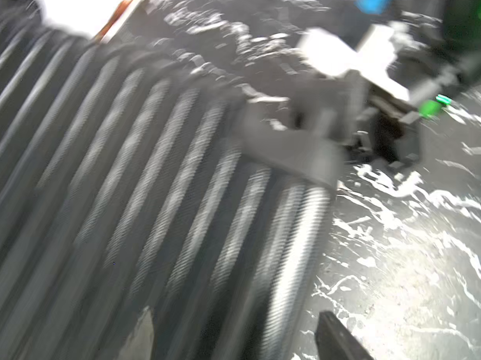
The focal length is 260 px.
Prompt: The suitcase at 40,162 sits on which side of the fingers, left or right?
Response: Left.

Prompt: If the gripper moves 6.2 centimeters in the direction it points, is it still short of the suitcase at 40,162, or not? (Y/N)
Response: Y.

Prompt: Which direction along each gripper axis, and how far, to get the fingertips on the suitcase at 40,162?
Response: 12.4 centimeters to the left, 2.2 centimeters up and 9.0 centimeters forward.

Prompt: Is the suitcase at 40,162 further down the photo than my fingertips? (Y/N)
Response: N.

